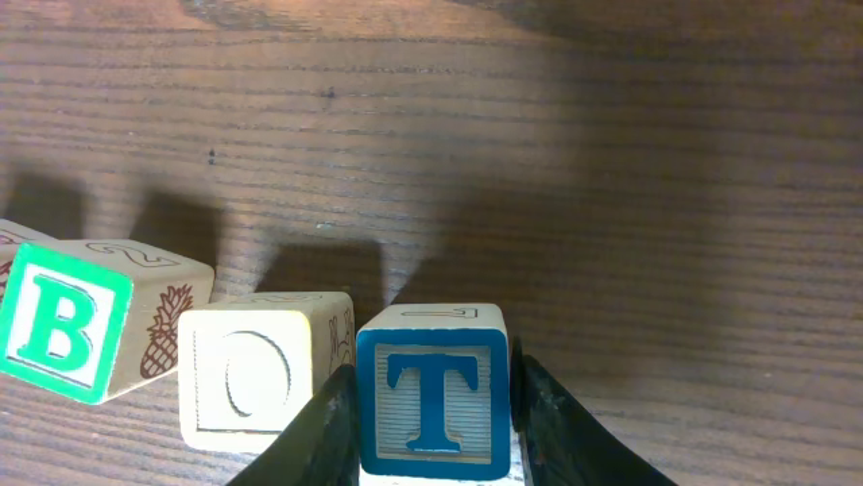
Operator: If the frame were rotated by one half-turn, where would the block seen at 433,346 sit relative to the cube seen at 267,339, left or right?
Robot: Left
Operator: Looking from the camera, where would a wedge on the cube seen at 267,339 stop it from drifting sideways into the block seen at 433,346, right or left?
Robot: Right
